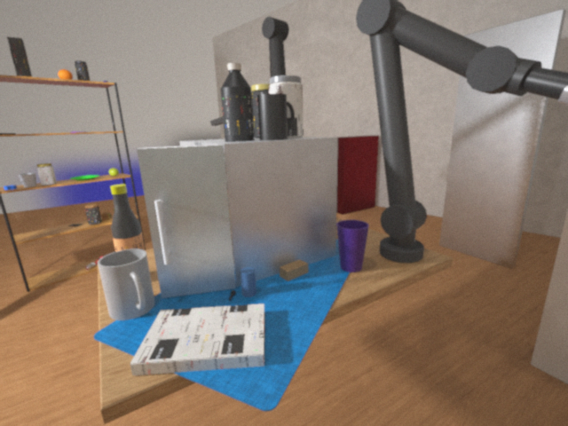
[request] How far into the scene is the box @ (293, 270), counting from the camera, in inches?
[reply] 27.0 in
[request] Looking at this photo, would you say the bottle @ (237, 106) is nearer to the camera than the spot at (500, 185)? Reply YES or NO.
[reply] YES
[request] Please tell me the depth of the book @ (202, 340) as seen from the camera. Measure in inches.
[reply] 18.5 in
[request] depth of the spot at (148, 245)
Measure in inches.
[reply] 102.4 in
[request] Tell me how far it is between the book @ (202, 340) and the cylinder @ (248, 281). Measure in inches.
[reply] 6.5 in
[request] What is the depth value of the cylinder @ (248, 281), in inches?
[reply] 24.2 in
[request] How far away from the viewer does the spot at (19, 67) sit, in inches?
[reply] 69.4 in
